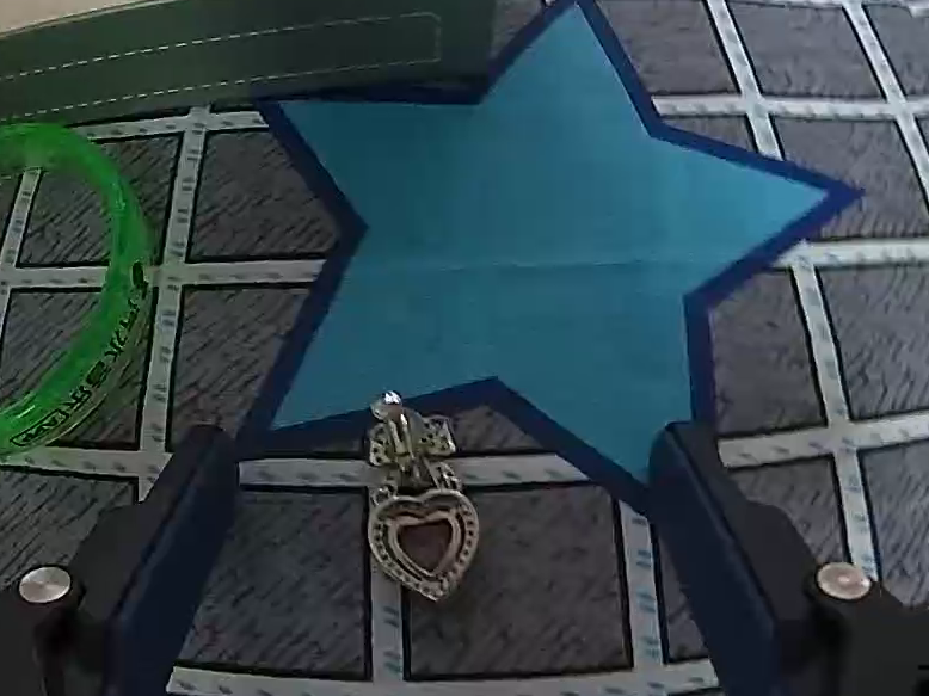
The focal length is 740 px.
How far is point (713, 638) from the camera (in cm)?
8.0
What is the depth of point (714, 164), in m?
0.151
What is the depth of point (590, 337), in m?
0.134
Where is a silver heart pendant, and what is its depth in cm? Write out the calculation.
Location: (424, 523)
Endpoints: (368, 498), (468, 497)
Apparent size = sqrt((468 - 368)**2 + (498 - 497)**2) = 100 px
Real size ~ 1.7 cm
Depth = focal length * real size / apparent size = 740 * 1.7 / 100 = 12.6 cm
